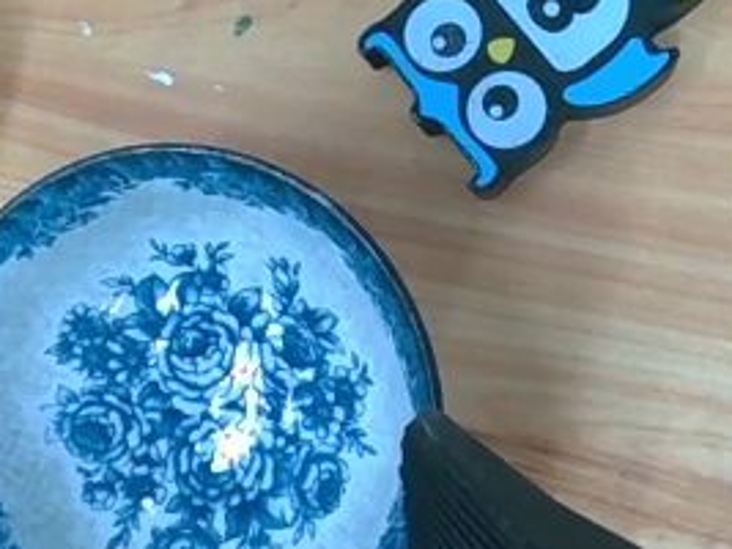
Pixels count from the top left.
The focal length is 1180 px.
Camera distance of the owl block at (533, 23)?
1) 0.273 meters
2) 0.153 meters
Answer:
1
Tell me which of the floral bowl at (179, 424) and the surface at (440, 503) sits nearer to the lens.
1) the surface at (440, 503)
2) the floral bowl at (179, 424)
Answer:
1
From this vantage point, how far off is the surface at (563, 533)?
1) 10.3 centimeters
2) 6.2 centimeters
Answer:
1
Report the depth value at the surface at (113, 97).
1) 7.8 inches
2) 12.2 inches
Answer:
2
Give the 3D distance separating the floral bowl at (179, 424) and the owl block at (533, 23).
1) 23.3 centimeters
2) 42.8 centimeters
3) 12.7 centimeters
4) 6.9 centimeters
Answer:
3
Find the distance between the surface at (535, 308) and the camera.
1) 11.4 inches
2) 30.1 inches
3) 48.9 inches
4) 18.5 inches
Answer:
1
